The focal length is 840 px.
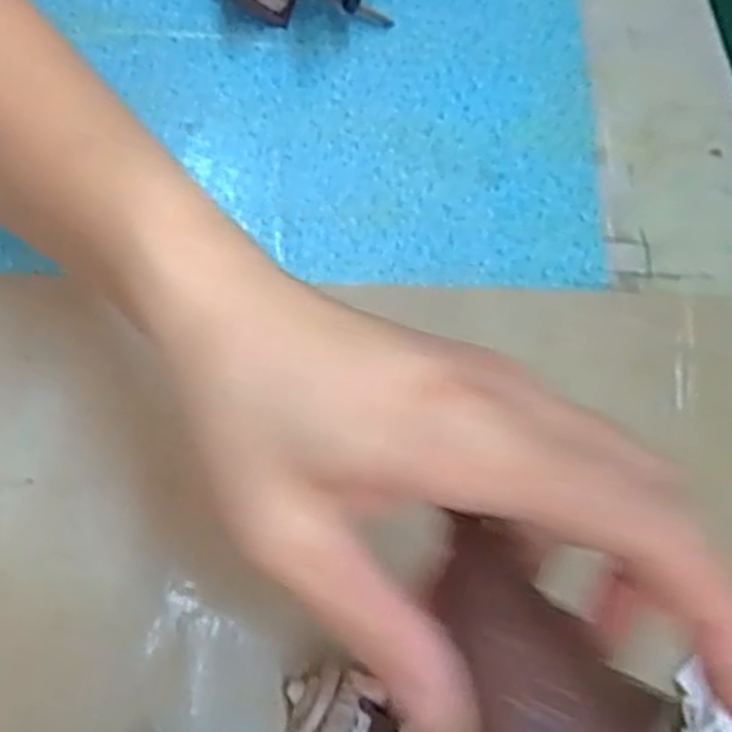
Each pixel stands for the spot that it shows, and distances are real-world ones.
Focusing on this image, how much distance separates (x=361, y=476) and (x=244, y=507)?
29mm

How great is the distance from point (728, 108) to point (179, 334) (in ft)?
1.179

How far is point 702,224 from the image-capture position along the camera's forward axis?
0.429 m

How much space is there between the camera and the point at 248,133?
385mm

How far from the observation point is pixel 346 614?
209 mm

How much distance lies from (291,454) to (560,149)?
280 mm

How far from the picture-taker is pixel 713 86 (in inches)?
18.19

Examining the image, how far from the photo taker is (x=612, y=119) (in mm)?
440

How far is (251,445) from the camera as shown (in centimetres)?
20.0

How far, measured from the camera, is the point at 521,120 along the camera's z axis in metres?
0.423

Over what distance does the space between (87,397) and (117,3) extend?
206 millimetres

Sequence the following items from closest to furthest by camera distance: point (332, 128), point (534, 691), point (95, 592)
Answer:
point (534, 691) < point (95, 592) < point (332, 128)

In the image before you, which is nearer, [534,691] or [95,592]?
[534,691]

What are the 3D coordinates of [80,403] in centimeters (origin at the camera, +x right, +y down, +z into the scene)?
(-11.2, 1.5, 32.1)

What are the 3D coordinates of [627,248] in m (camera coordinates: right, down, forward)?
(0.114, -0.056, 0.414)

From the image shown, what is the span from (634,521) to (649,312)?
0.232 metres

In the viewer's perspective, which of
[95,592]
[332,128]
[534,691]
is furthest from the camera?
[332,128]

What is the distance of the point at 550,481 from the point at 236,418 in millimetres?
69

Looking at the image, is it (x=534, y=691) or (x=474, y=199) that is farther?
(x=474, y=199)

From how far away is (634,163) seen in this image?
0.431 meters

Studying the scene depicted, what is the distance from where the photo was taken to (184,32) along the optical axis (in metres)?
0.394

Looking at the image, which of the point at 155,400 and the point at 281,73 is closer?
the point at 155,400

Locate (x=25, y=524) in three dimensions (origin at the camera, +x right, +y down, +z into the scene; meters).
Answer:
(-0.128, 0.060, 0.306)
